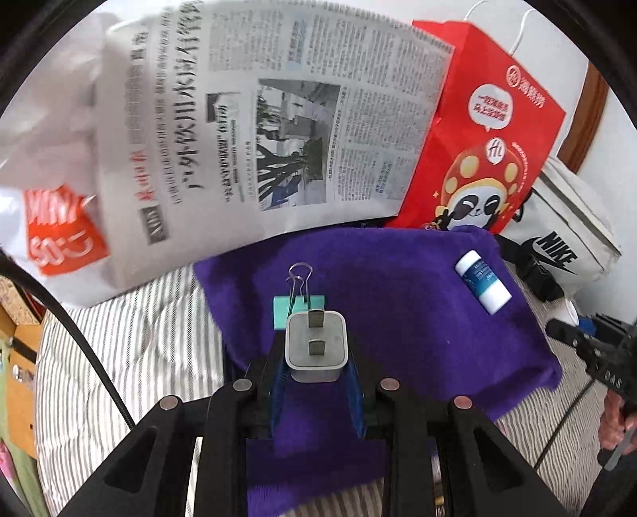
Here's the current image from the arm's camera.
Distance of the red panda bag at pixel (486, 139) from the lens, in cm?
Around 18.2 centimetres

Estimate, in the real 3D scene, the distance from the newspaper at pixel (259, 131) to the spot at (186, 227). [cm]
Around 8.6 centimetres

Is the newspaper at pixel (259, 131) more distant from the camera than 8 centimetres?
Yes

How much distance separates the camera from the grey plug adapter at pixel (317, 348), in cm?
Around 9.3 centimetres

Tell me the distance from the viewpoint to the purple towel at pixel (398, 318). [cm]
Around 21.8 centimetres

